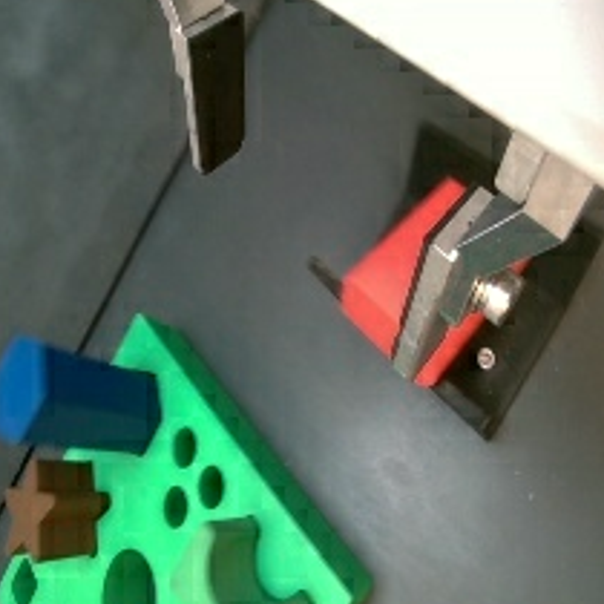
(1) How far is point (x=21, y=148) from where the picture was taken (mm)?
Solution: 396 millimeters.
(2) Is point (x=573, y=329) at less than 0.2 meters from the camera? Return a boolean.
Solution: False
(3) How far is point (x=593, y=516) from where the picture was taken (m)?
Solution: 0.258 meters.
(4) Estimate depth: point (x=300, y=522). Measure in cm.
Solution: 28.3 centimeters.
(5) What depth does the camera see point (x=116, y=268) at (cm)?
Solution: 43.8 centimeters.
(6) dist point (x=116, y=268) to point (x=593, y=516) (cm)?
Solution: 41.0 centimeters.
